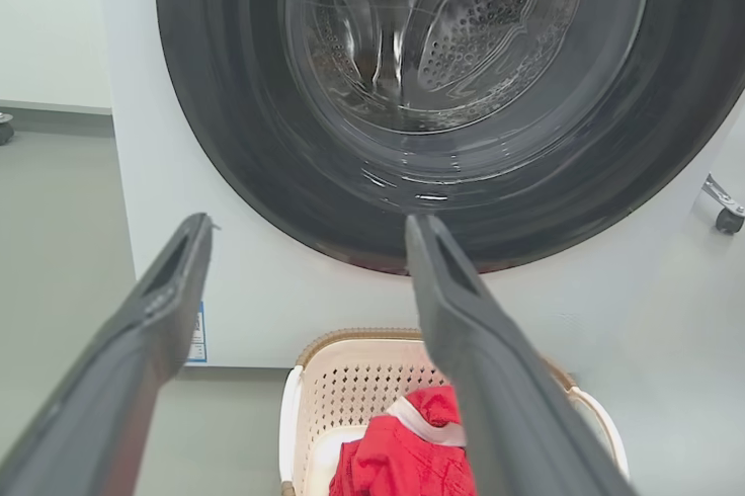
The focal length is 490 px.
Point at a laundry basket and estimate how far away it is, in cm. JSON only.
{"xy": [365, 364], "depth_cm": 55.7}
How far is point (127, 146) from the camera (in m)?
0.465
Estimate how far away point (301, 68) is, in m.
0.435
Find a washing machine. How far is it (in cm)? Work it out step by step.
Location: (446, 17)
Edges: (112, 99), (741, 99)
Apparent span = 741 - 112 = 629 px
Real span ≈ 55.4 cm
Depth = focal length · real span / apparent span = 490 · 55.4 / 629 = 43.2 cm
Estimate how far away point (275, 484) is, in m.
0.557
